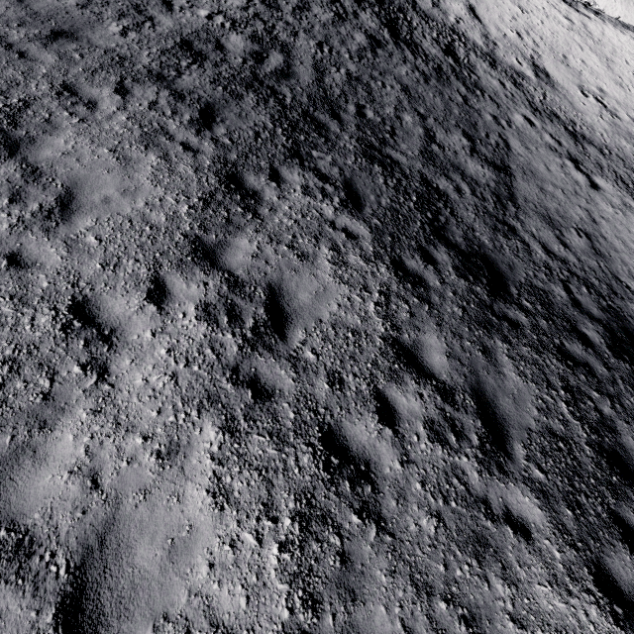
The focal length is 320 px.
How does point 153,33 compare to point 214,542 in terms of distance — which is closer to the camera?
point 214,542

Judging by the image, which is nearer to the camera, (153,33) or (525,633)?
(525,633)

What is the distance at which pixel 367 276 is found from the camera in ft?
21.4

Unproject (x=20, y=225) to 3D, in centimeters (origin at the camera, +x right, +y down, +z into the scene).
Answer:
(-476, -147, 508)

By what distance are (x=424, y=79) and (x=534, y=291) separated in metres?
11.3

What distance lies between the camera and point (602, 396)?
21.2ft

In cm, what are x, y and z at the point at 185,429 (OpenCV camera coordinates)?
(-171, 146, 413)

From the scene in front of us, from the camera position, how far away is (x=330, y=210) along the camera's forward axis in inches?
292

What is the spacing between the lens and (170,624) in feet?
10.3

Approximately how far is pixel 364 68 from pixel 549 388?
12986 millimetres

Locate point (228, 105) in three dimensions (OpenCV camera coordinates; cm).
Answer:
(-237, -566, 848)

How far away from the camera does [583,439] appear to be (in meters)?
5.71

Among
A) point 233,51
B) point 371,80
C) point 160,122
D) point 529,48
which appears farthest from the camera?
point 529,48

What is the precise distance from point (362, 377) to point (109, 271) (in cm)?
444

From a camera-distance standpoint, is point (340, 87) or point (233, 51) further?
point (340, 87)

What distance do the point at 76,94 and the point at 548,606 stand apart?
12.2 m

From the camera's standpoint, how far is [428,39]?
16625 mm

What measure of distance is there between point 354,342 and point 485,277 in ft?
14.5

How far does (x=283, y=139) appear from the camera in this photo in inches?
334

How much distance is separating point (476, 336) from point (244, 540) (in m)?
5.48

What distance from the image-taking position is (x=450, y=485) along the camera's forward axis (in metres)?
4.59

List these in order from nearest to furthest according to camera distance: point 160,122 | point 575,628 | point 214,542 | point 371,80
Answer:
point 214,542 → point 575,628 → point 160,122 → point 371,80

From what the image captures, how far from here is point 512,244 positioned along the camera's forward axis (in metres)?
9.20
